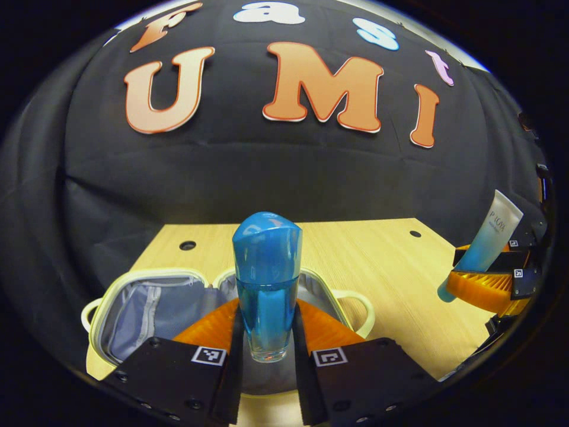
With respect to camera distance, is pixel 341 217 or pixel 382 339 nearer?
pixel 382 339

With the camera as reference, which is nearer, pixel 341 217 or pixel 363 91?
pixel 363 91

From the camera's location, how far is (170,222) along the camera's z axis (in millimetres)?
631

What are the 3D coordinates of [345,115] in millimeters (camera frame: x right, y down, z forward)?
(189, -335, 483)

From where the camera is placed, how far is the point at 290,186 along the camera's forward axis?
60.8cm

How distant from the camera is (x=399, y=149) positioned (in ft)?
1.824

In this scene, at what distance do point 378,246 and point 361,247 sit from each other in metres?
0.069

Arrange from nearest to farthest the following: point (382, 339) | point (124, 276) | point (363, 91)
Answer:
point (382, 339)
point (124, 276)
point (363, 91)

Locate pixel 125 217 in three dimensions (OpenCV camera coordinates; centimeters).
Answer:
(-62.4, 1.3, 55.8)

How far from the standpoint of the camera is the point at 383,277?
1.460ft

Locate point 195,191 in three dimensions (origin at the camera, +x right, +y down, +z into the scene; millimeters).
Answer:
(-289, -82, 570)

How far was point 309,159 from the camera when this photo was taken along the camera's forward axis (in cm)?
56.2

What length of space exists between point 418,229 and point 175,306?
0.920 m

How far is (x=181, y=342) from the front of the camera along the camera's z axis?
0.061m

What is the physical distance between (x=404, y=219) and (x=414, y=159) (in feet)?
1.095

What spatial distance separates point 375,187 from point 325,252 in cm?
33.6

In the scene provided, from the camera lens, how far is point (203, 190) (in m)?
0.573

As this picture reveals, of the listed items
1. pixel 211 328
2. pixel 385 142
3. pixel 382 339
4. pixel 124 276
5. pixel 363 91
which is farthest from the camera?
pixel 385 142

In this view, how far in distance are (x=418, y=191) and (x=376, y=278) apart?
0.496 meters

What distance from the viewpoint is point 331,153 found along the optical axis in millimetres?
558

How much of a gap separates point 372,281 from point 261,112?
59.9 centimetres

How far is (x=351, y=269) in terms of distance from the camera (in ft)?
1.600
